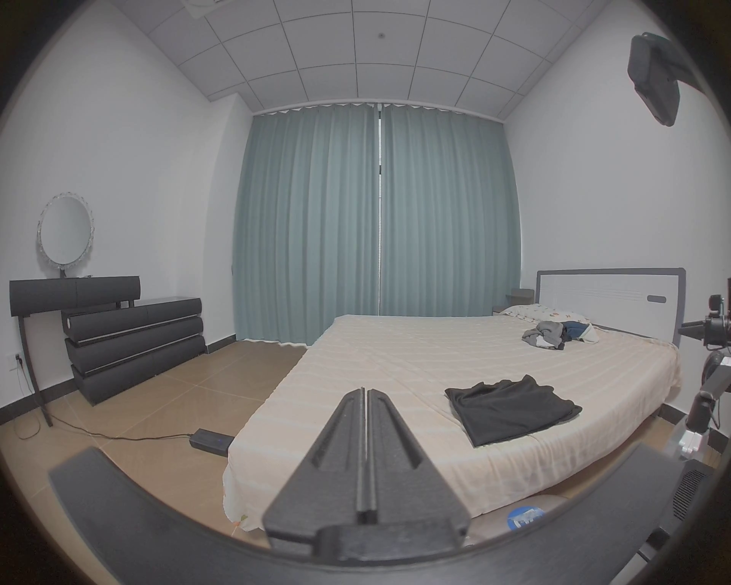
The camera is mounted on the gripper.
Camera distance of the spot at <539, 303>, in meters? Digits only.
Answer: 1.601
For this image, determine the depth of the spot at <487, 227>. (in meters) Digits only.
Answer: 1.915
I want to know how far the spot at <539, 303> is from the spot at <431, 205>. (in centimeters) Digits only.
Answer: 151.7
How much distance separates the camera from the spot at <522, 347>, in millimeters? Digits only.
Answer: 800
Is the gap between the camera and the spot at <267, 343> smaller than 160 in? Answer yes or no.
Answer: Yes.
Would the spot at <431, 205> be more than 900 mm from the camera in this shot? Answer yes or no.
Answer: Yes.
